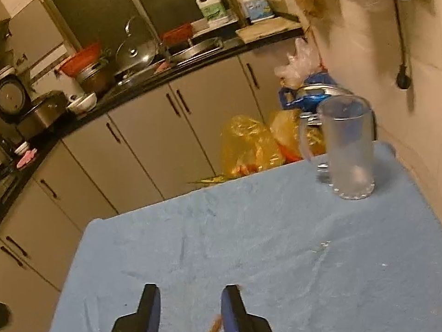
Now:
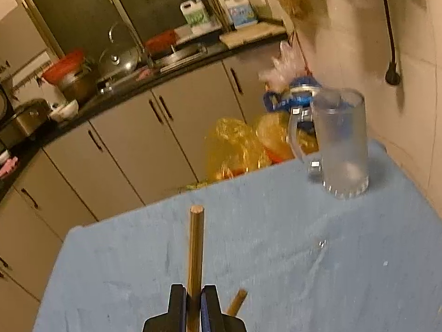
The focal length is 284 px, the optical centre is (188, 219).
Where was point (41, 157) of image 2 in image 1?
[60, 148]
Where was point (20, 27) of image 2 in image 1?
[37, 21]
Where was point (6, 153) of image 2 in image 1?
[25, 144]
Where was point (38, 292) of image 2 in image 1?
[58, 282]
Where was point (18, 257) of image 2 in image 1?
[37, 246]
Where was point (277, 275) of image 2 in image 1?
[283, 272]
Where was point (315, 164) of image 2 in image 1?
[323, 166]
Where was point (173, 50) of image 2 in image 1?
[190, 43]
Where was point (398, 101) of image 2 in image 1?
[408, 103]
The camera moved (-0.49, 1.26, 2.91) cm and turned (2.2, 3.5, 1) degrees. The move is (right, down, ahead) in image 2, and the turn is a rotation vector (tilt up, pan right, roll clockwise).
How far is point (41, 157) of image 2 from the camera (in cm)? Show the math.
In image 1: (60, 148)
Lens distortion: too large to triangulate
Estimated depth ≈ 142.7 cm
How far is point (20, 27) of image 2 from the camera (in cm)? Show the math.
In image 1: (37, 21)
Lens distortion: too large to triangulate
Estimated depth ≈ 134.8 cm
